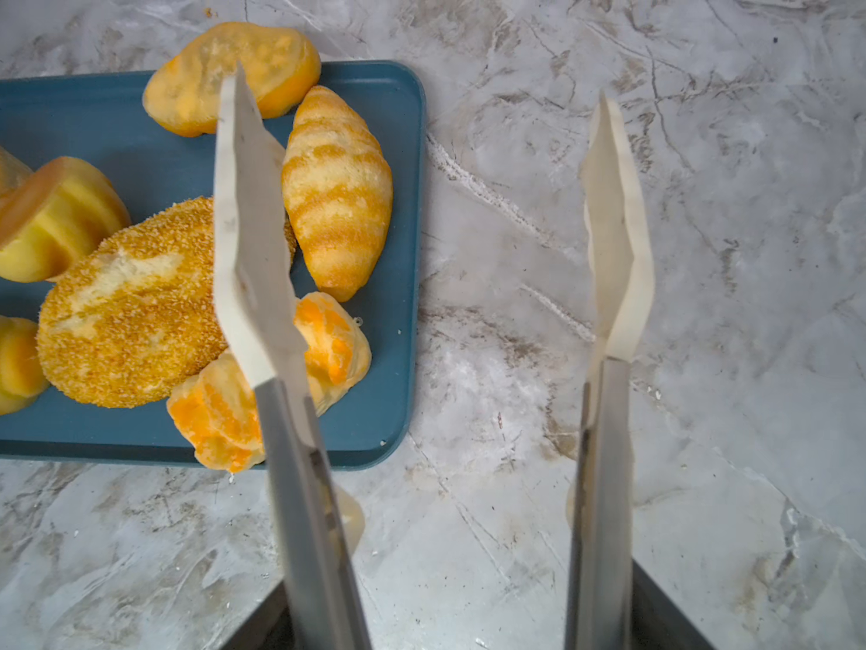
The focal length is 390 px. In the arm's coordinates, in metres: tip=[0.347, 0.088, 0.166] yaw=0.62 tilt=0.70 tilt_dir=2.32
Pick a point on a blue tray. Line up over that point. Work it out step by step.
Blue tray: at (75, 115)
Going straight down, the gripper lands at: (487, 493)
Offset right in the picture: about -0.321 m
Offset up in the picture: about 0.267 m
Picture right, in the arm's axes = (cos(yaw), sin(yaw)) = (cos(0.62), sin(0.62)) = (0.814, 0.581)
Picture up, in the arm's axes = (-sin(yaw), cos(yaw)) = (-0.581, 0.814)
Move = offset right * picture right + offset up * picture up = -0.321 * (0.814, 0.581) + 0.267 * (-0.581, 0.814) = (-0.416, 0.031) m
New position = tip + move = (0.347, 0.088) + (-0.416, 0.031) = (-0.069, 0.119) m
Distance to move = sqrt((-0.416)^2 + 0.031^2) = 0.417 m
Lined up already (within 0.02 m)? 0.417 >= 0.02, so no
